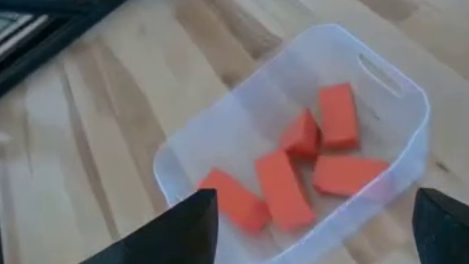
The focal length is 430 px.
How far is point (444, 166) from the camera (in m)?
0.35
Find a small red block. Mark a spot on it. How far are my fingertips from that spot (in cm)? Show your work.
Where the fingertips would meet: at (319, 209), depth ~ 10.9 cm
Small red block: at (243, 207), depth ~ 36.3 cm
Forward = object depth - fingertip depth = 36.3 - 10.9 = 25.4 cm
Right of the fingertips ~ -3.9 cm
Down from the fingertips ~ 4.1 cm
Distance = sqrt(forward**2 + right**2 + down**2) = sqrt(25.4**2 + (-3.9)**2 + 4.1**2) = 26.0 cm
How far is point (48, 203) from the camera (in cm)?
50.6
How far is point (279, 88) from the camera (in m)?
0.39
